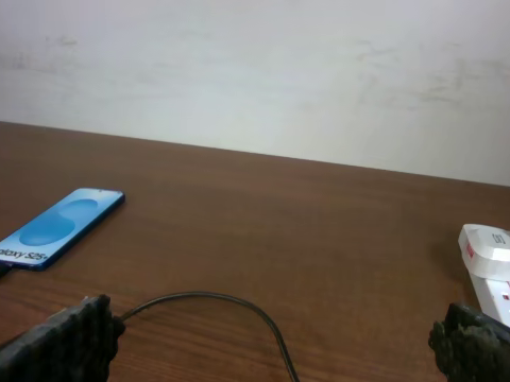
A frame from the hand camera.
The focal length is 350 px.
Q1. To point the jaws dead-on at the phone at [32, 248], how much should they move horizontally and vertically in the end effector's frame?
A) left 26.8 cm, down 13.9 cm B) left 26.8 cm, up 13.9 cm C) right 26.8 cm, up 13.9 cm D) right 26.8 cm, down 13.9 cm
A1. A) left 26.8 cm, down 13.9 cm

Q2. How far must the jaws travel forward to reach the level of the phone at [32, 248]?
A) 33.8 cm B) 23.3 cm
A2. B) 23.3 cm

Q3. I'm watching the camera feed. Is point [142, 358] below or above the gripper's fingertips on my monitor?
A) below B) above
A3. A) below

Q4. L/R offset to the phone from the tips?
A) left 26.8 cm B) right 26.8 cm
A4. A) left 26.8 cm

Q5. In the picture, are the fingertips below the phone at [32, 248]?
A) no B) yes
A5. B) yes

